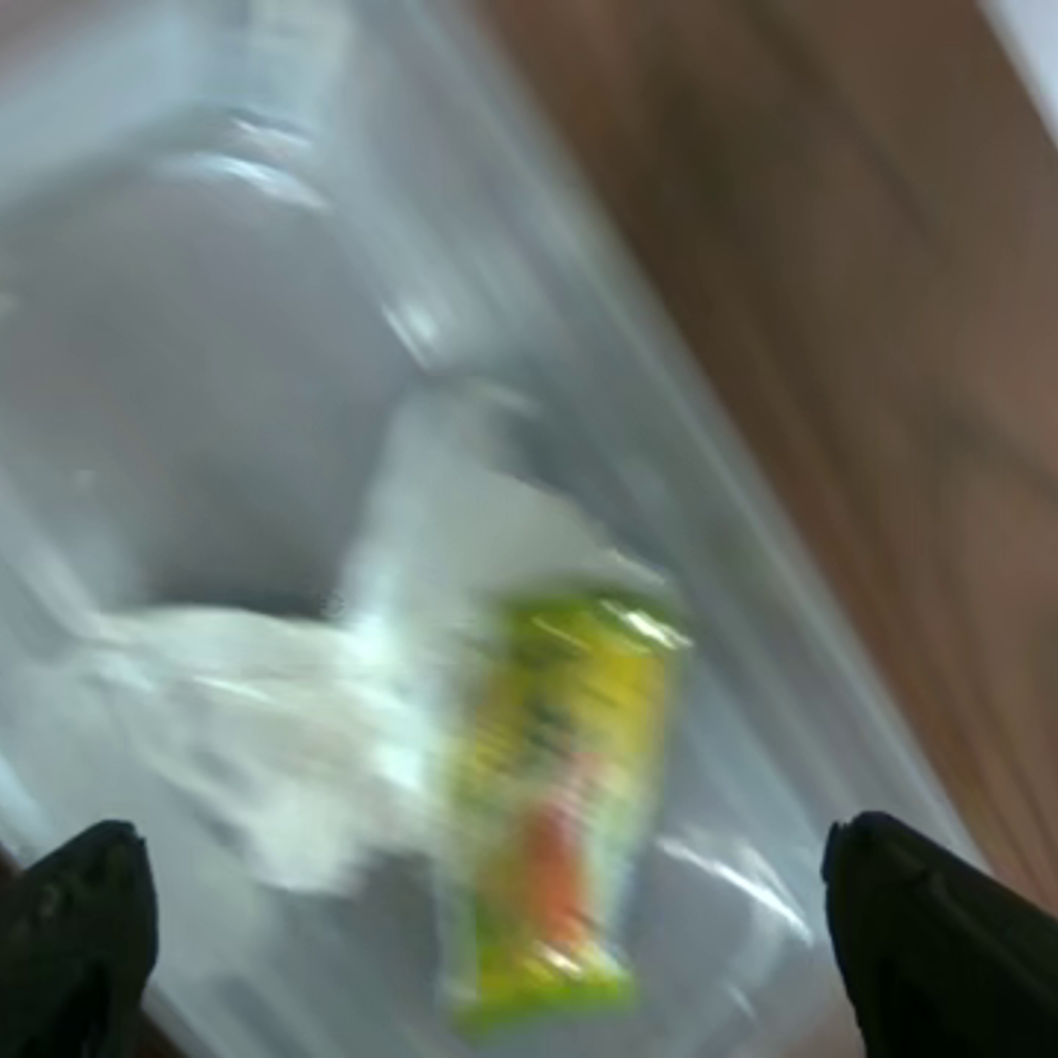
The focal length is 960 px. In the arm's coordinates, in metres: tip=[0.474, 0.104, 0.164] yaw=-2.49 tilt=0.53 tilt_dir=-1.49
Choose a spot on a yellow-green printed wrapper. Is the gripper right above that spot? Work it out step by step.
Yellow-green printed wrapper: pixel (556, 750)
Going straight down, the gripper lands at: (292, 652)
Error right in the picture ≈ 0.061 m
Error up in the picture ≈ -0.021 m
Picture right, in the arm's axes = (cos(yaw), sin(yaw)) = (cos(-2.49), sin(-2.49)) = (-0.795, -0.606)
Picture up, in the arm's axes = (-sin(yaw), cos(yaw)) = (0.606, -0.795)
Move = error right * picture right + error up * picture up = 0.061 * (-0.795, -0.606) + (-0.021) * (0.606, -0.795) = (-0.061, -0.020) m
New position = tip + move = (0.474, 0.104) + (-0.061, -0.020) = (0.413, 0.084) m
Distance to move = sqrt((-0.061)^2 + (-0.020)^2) = 0.064 m
Lined up (within 0.02 m)? 0.064 >= 0.02, so no
